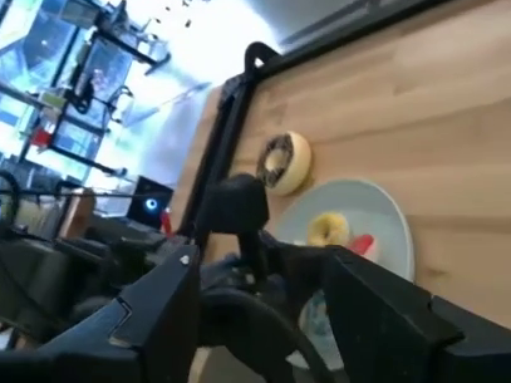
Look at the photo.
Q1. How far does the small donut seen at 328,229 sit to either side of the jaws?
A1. right by 3.4 inches

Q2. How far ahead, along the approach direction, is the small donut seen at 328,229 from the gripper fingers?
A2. approximately 10.8 inches

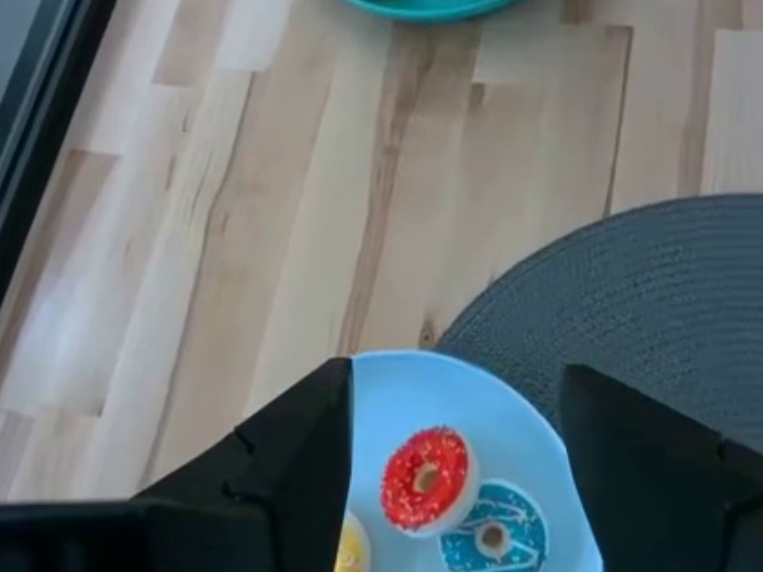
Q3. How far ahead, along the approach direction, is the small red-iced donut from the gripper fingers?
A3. approximately 4.8 inches

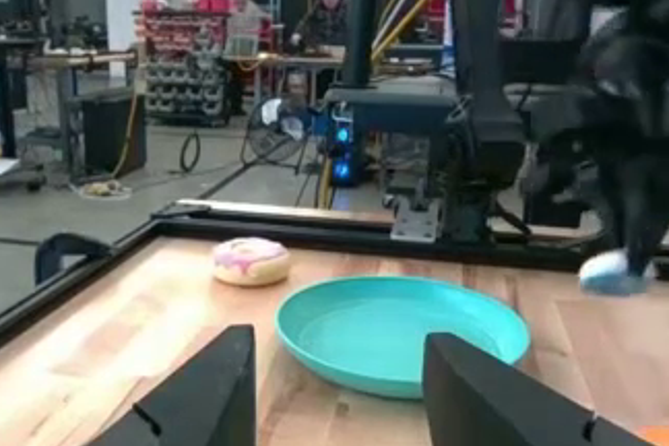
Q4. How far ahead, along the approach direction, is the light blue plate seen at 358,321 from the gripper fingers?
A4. approximately 14.8 inches

